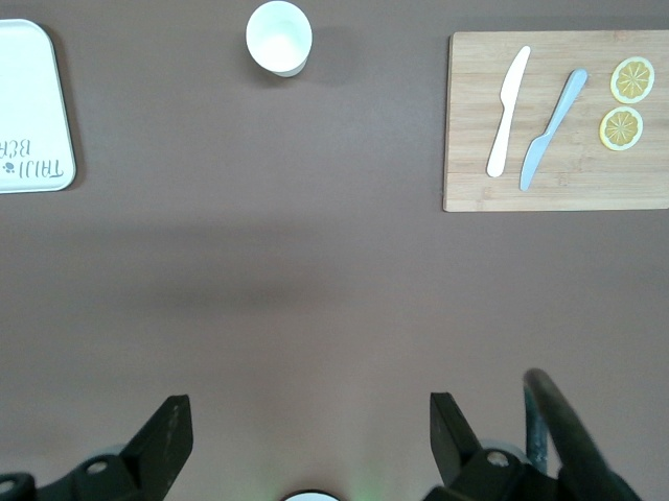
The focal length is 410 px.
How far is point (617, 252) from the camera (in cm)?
60.2
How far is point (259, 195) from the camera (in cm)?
58.0
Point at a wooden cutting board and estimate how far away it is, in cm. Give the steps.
Location: (585, 167)
Opposite edges: (555, 31), (557, 210)
Size in pixels = √((557 − 555)² + (210 − 31)²) = 179 px
Actual size ≈ 23.8 cm
Distance from the camera = focal length × actual size ÷ size in pixels = 410 × 23.8 ÷ 179 = 54.5 cm
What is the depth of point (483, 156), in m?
0.56
